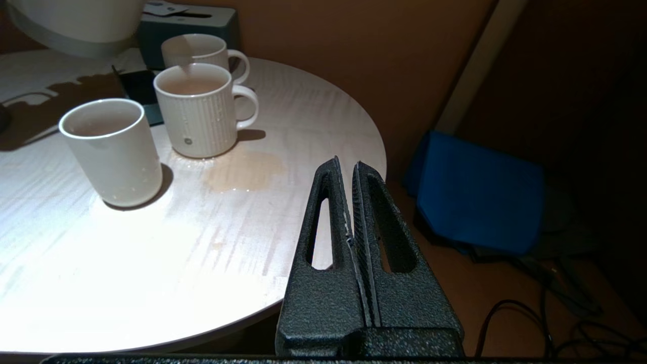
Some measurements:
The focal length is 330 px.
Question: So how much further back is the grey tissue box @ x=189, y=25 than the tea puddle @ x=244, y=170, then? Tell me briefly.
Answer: Estimated 15.7 centimetres.

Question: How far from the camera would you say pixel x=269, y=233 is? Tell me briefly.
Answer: Depth: 44.6 centimetres.

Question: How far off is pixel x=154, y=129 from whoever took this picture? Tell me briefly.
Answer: It's 59.8 centimetres away.

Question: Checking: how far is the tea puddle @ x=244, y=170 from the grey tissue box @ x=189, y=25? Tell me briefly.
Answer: I get 38.9 centimetres.

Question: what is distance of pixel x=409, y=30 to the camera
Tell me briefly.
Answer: Depth: 83.9 centimetres.

